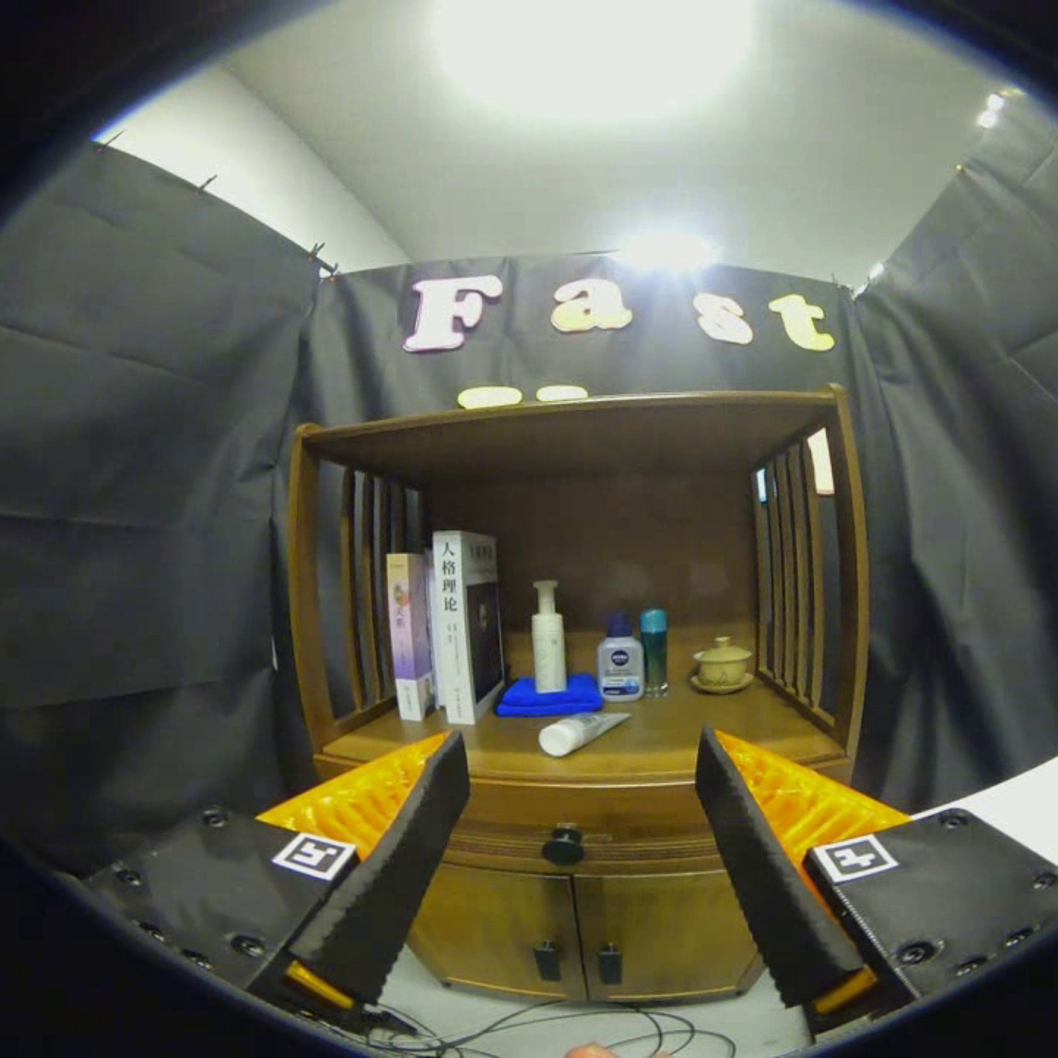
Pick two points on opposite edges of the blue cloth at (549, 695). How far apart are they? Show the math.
Actual span ≈ 12.6 cm
Opposite edges: (500, 700), (599, 691)
Span in the image = sqrt((599 - 500)^2 + (700 - 691)^2) = 99 px
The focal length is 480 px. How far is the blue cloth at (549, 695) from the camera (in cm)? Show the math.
Depth = focal length * actual span / span in the image = 480 * 12.6 / 99 = 61.1 cm
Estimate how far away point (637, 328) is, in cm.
130.7
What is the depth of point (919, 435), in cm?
109.2
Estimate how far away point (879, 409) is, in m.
1.241
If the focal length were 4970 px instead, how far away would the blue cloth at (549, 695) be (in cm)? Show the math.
Depth = focal length * actual span / span in the image = 4970 * 12.6 / 99 = 632.5 cm
